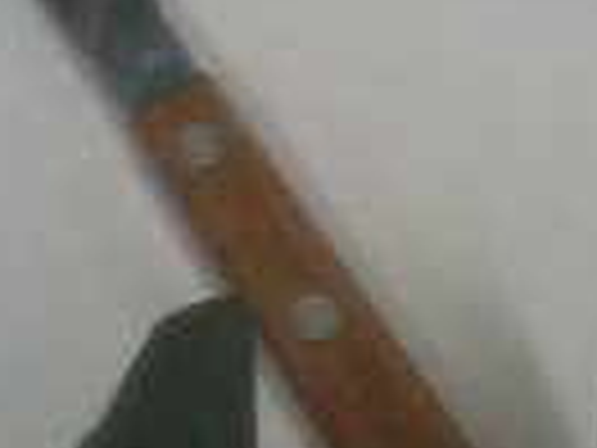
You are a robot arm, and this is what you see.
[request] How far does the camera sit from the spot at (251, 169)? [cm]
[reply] 13.3 centimeters
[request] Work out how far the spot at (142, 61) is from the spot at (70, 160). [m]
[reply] 0.017 meters
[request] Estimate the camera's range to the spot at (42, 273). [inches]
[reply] 5.3 inches
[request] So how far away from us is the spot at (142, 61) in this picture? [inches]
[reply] 5.5 inches
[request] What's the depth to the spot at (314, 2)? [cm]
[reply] 14.2 centimeters
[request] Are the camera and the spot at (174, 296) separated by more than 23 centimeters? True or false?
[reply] false
